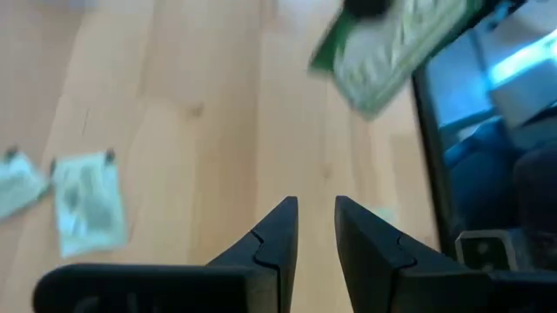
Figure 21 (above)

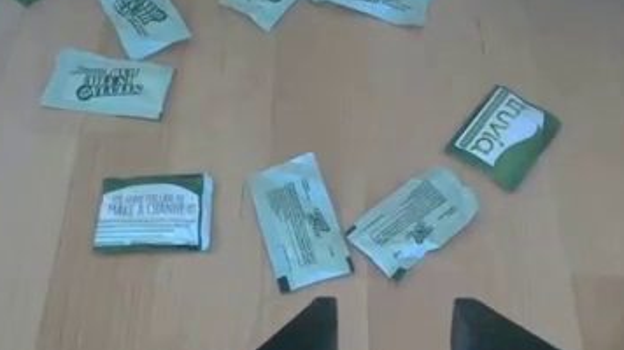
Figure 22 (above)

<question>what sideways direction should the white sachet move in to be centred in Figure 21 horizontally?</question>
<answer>right</answer>
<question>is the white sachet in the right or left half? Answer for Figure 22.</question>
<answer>left</answer>
